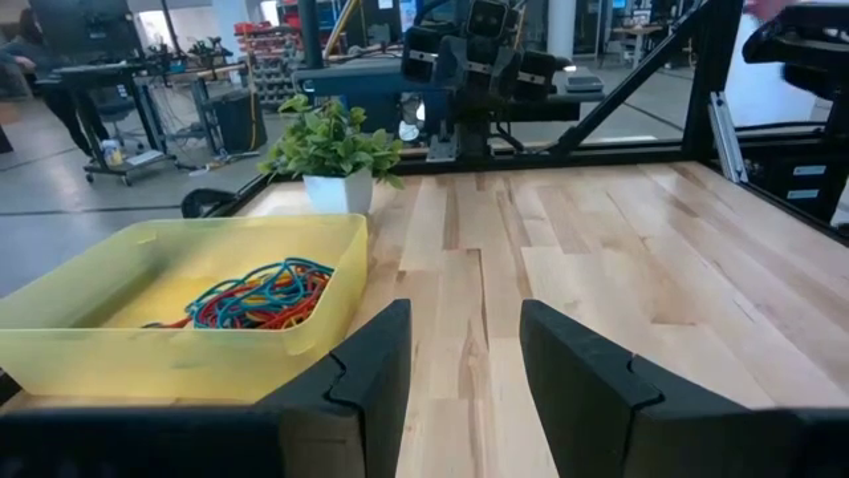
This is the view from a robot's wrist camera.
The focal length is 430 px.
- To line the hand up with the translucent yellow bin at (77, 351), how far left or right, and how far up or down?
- 22.5 cm to the left and 9.6 cm down
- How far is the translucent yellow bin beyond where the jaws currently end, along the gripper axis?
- about 12.5 cm
